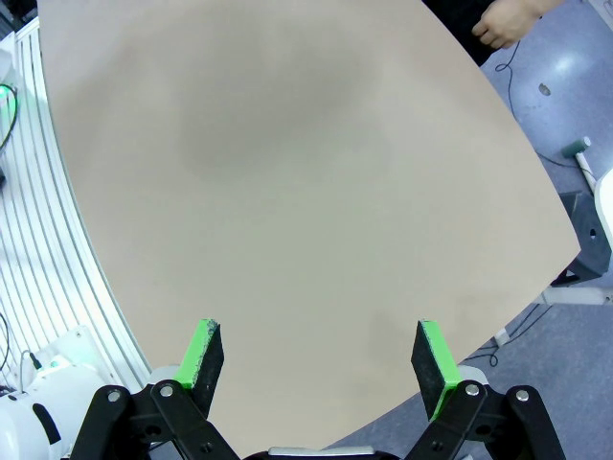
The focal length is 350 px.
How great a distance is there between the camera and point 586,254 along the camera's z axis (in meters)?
0.919

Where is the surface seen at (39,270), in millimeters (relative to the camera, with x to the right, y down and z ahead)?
(-502, 64, 508)

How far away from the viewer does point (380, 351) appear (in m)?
0.381

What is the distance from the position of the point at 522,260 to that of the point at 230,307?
1.251 ft

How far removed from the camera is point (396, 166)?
1.342 feet

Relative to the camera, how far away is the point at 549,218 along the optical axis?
41.3cm

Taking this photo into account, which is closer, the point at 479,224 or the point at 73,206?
the point at 479,224

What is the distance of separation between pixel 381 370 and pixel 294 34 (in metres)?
0.454

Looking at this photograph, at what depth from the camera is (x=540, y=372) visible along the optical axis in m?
1.265

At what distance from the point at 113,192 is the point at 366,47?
0.391 m

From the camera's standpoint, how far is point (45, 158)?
0.535m

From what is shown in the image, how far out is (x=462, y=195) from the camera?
1.343ft

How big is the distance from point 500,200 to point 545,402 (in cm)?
149.6

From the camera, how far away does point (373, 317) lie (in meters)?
0.386

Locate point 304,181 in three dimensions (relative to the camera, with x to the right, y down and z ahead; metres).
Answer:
(-0.004, -0.064, 0.401)

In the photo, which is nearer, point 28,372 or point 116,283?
point 116,283

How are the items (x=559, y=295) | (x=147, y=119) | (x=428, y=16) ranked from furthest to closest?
(x=559, y=295)
(x=428, y=16)
(x=147, y=119)

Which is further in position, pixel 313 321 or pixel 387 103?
pixel 387 103

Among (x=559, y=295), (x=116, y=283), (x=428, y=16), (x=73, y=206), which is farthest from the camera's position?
(x=559, y=295)

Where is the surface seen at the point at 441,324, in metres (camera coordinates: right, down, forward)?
(0.162, 0.106, 0.388)

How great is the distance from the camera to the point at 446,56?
0.436 metres

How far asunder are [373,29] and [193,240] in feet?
1.263

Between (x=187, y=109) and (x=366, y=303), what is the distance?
0.327 m
